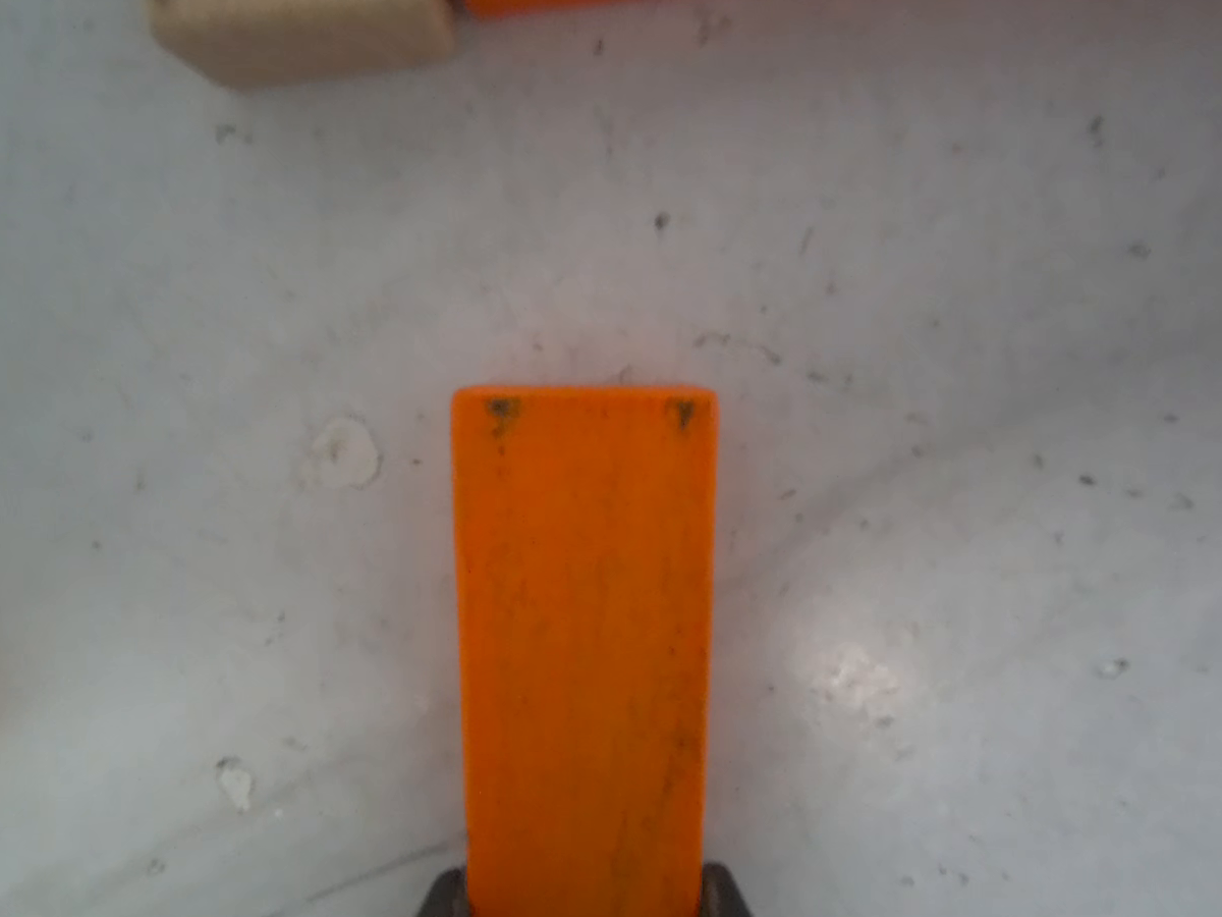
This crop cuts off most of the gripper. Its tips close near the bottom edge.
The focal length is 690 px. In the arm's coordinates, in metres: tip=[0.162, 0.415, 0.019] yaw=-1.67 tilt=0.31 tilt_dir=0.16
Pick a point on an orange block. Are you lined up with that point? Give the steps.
Orange block: at (586, 697)
Where the gripper would land: (586, 904)
Gap right in the image ~ 0.001 m
Gap up in the image ~ 0.033 m
Image right, in the arm's axes = (cos(yaw), sin(yaw)) = (cos(-1.67), sin(-1.67)) = (-0.099, -0.995)
Image up, in the arm's axes = (-sin(yaw), cos(yaw)) = (0.995, -0.099)
Move = gap right * image right + gap up * image up = 0.001 * (-0.099, -0.995) + 0.033 * (0.995, -0.099) = (0.033, -0.004) m
Target = tip + move = (0.162, 0.415) + (0.033, -0.004) = (0.195, 0.411) m
Length of the move = sqrt(0.033**2 + (-0.004)**2) = 0.033 m
Lined up (within 0.02 m)? 0.033 >= 0.02, so no
